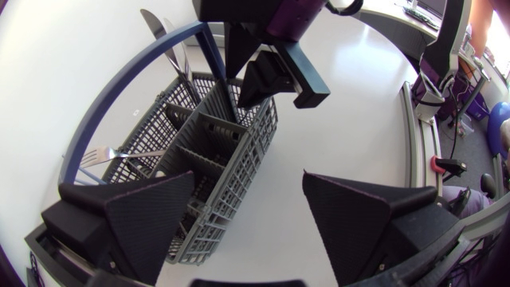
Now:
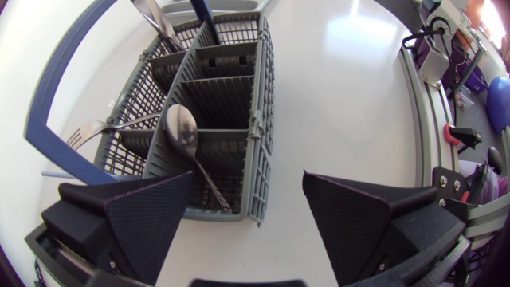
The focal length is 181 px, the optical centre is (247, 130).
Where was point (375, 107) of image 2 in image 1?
[374, 140]
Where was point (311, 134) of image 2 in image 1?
[320, 160]
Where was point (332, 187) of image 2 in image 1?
on the gripper
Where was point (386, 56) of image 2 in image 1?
[389, 93]
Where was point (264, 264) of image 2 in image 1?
[277, 262]
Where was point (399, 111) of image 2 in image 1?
[394, 143]
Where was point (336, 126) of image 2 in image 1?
[340, 155]
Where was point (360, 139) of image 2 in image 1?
[359, 166]
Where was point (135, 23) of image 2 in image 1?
hidden
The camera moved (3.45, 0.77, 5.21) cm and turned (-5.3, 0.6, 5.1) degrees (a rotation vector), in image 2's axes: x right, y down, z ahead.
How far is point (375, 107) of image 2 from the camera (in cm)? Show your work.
In image 1: (374, 140)
Lens distortion: too large to triangulate
Estimated depth ≈ 22.8 cm
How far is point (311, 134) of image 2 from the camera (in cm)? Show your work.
In image 1: (320, 160)
Lens distortion: too large to triangulate
Estimated depth ≈ 22.9 cm
